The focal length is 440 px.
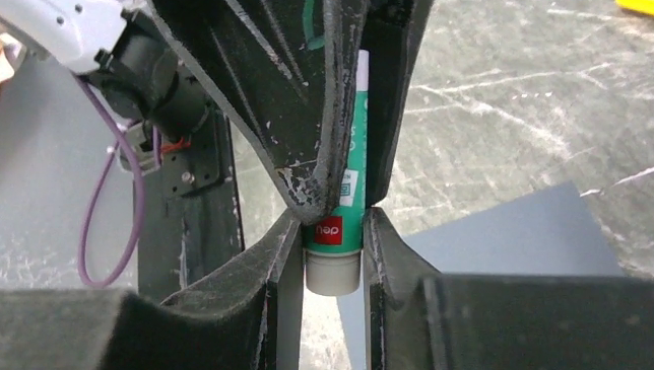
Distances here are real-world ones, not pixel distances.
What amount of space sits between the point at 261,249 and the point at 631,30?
0.443m

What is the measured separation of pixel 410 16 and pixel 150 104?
37.6 centimetres

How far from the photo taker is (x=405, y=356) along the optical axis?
4.9cm

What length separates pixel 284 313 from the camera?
10.4 centimetres

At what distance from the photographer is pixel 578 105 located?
0.379m

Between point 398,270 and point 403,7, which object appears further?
point 403,7

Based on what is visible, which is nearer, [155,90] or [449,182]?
[449,182]

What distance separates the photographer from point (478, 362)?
0.031m

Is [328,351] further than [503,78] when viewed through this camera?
No

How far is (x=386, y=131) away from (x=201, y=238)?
0.367m

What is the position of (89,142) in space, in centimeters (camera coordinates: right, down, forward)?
(-30.7, -5.6, 58.8)

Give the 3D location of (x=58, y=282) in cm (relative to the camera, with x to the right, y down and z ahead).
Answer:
(-29.6, 10.7, 50.9)

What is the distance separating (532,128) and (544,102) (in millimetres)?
29

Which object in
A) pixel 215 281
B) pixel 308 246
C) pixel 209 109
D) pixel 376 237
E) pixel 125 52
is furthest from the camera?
pixel 209 109

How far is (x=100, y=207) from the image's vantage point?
53.3 centimetres

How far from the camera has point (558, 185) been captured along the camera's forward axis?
359 millimetres

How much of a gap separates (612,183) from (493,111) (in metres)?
0.120

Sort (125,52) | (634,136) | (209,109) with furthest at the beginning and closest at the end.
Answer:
(209,109)
(125,52)
(634,136)

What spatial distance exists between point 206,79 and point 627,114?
377 millimetres

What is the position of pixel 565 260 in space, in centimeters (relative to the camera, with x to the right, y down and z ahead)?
(18.6, 5.9, 33.5)

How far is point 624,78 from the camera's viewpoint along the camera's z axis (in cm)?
37.3

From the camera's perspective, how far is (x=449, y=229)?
37.7 cm

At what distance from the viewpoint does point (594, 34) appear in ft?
1.308
